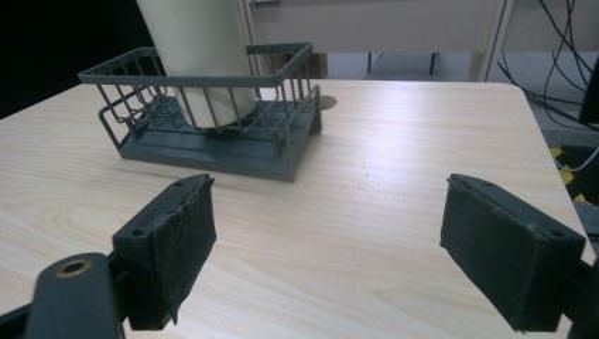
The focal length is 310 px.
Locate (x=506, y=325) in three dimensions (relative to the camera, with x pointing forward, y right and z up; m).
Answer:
(0.173, 0.118, -0.089)

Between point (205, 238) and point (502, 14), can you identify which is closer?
point (205, 238)

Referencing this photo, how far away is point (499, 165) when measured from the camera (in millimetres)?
282

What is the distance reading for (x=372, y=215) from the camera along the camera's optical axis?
0.252 metres

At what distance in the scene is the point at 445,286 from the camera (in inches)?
7.72

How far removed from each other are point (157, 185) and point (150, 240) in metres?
0.281

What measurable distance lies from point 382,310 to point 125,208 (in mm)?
251

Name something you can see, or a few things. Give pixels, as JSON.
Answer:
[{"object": "basket", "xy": [214, 134]}]

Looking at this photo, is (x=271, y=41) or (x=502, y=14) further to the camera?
(x=271, y=41)

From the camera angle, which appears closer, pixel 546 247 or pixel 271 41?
pixel 546 247

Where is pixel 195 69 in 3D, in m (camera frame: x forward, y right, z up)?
(0.267, -0.090, 0.087)

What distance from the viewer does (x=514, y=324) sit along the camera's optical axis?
0.071 metres

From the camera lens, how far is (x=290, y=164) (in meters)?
0.287

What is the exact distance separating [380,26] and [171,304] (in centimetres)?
166.4

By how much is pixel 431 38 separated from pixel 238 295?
1.584 m

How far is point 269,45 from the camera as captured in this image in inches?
12.44

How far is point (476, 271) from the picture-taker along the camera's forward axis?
0.084m

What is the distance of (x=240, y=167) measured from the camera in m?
0.306
